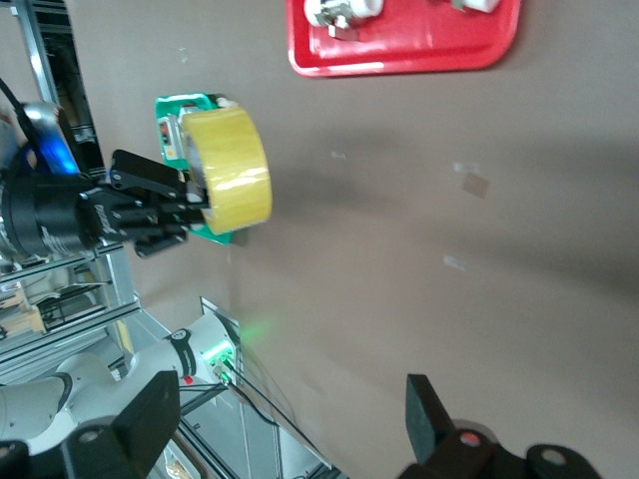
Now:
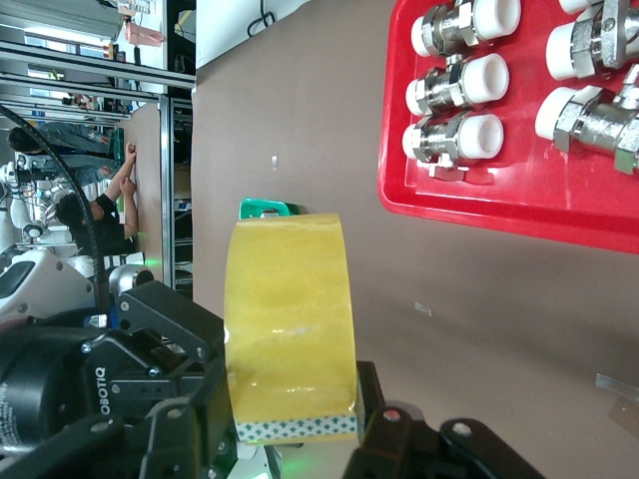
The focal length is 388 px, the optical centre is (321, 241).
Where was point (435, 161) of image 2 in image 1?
[334, 23]
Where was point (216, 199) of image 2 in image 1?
[123, 108]
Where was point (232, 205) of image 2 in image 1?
[143, 111]
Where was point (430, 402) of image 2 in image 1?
[352, 226]
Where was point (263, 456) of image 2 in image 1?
[221, 329]
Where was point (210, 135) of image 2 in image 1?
[99, 38]
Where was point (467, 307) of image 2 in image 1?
[370, 143]
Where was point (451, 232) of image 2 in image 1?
[352, 85]
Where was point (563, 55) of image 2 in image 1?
out of view
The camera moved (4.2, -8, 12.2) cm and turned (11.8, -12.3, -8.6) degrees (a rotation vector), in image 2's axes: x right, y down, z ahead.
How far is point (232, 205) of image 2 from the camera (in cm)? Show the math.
Match in image 1: (143, 111)
Lens distortion: small
With the camera's turn undone = (143, 111) rotated by (-11.8, 12.3, 8.6) degrees = (255, 184)
Disparity in x = 255 - 232 = 23 px
Pixels from centre = 255 - 321 = -66 px
Depth = (focal length * move right - pixels from centre * move ahead) / disparity = (388 * 4.2 - (-66) * 12.2) / 23 = (1629.6 - (-805.2)) / 23 = 2434.8 / 23 = 105.9 cm
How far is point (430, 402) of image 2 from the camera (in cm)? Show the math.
Match in image 1: (352, 226)
Lens distortion: small
With the camera's turn undone = (352, 226) rotated by (-11.8, 12.3, 8.6) degrees = (436, 319)
Disparity in y = 319 - 402 = -83 px
Pixels from centre = 319 - 241 = 78 px
Depth = (focal length * move down - pixels from centre * move ahead) / disparity = (388 * (-8) - 78 * 12.2) / (-83) = (-3104 - 951.6) / (-83) = -4055.6 / (-83) = 48.9 cm
